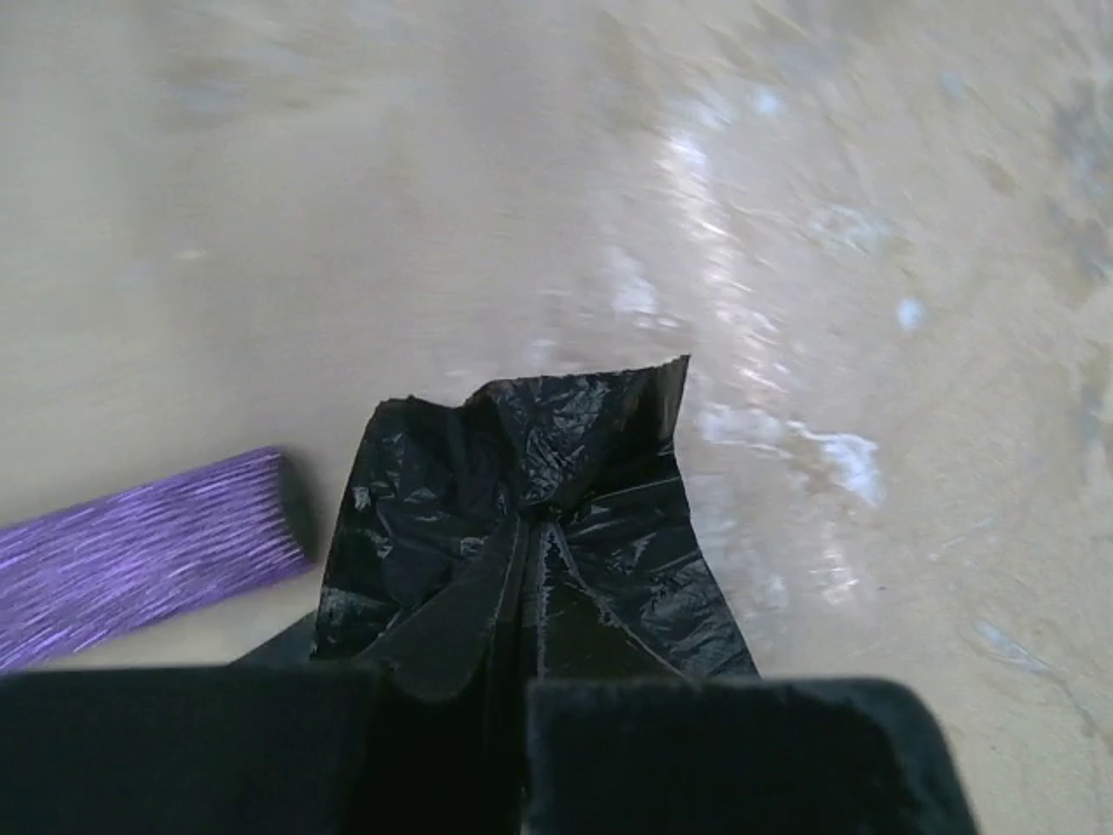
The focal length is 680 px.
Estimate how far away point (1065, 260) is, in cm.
20.0
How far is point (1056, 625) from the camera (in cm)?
19.7
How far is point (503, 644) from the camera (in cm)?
8.3
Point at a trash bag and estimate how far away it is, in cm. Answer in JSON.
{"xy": [550, 470], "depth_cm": 13.9}
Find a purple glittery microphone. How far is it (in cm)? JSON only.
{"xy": [126, 561], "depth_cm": 17.1}
